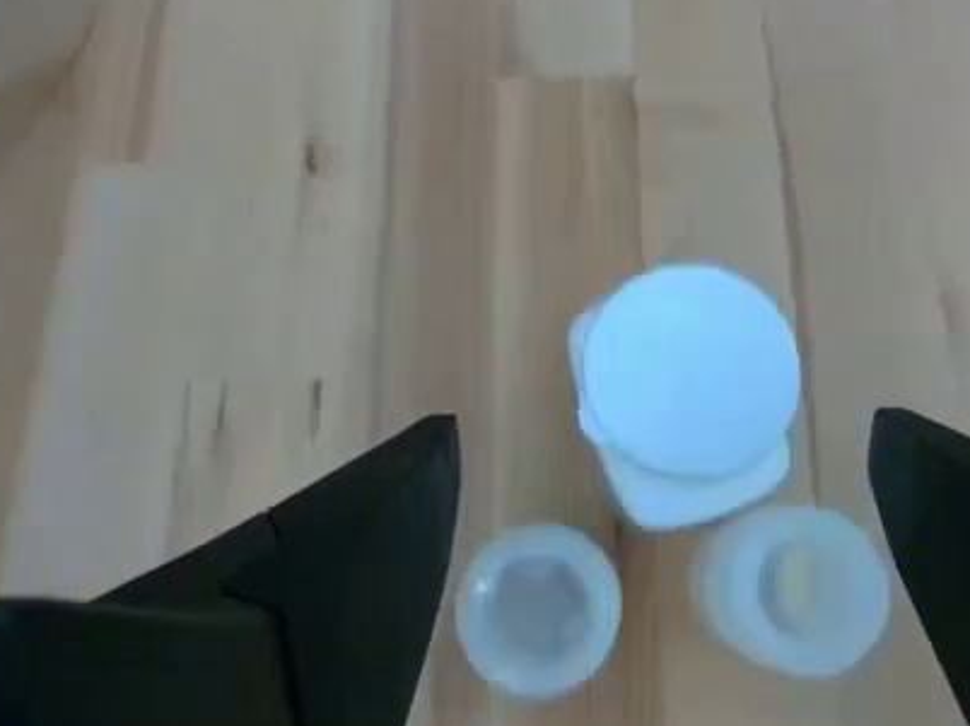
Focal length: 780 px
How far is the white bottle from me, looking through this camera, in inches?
about 5 inches
